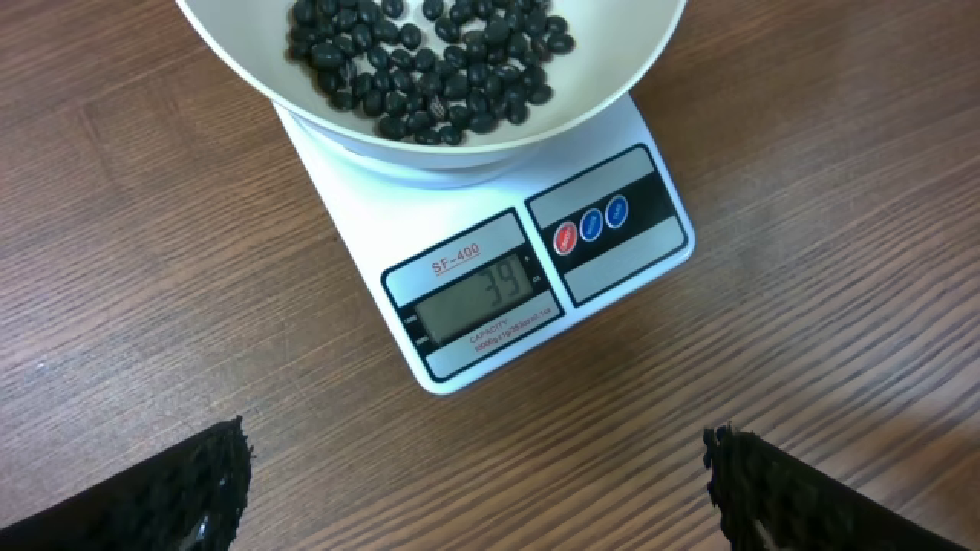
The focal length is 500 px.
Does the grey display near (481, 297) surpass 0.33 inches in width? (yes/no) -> Yes
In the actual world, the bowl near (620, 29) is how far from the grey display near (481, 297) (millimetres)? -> 121 millimetres
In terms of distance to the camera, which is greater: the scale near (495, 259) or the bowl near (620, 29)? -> The scale
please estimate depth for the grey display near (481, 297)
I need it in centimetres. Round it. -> 22 centimetres
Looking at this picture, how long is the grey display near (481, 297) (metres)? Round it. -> 0.05 metres
